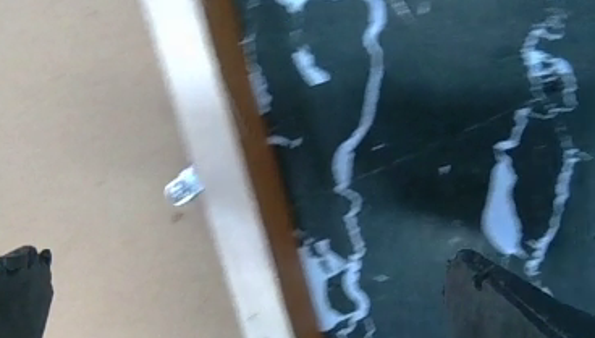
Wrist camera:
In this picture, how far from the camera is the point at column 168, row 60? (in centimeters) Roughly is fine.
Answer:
Approx. 19 centimeters.
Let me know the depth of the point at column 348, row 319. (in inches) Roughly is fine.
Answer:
Approx. 8 inches.
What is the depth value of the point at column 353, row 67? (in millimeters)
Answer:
Approx. 189 millimeters.
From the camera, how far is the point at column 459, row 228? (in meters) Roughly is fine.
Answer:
Approx. 0.19 meters.
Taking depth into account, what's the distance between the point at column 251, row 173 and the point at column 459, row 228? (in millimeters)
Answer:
Approx. 59 millimeters.
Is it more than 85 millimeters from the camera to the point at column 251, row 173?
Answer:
Yes.
